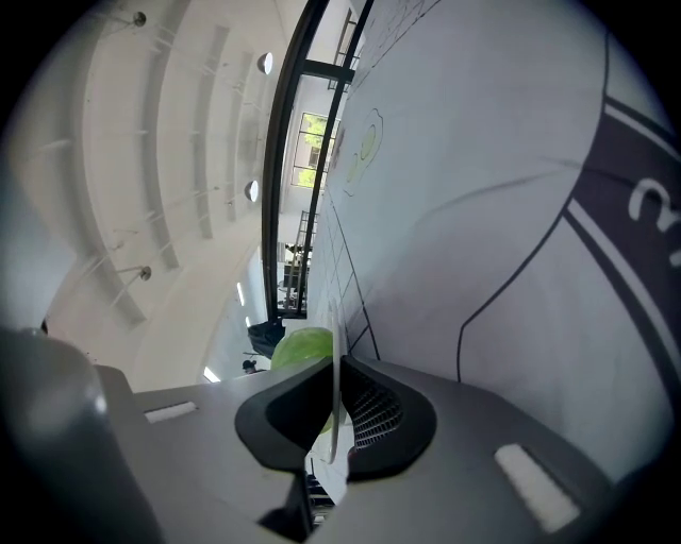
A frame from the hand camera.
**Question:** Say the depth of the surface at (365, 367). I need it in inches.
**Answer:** 3.3

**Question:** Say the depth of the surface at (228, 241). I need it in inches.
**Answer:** 148.0

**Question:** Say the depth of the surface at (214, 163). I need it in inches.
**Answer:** 111.8

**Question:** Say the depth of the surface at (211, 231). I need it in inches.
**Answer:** 139.1

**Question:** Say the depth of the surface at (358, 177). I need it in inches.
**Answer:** 8.0

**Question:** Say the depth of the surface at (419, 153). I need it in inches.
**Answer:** 3.3

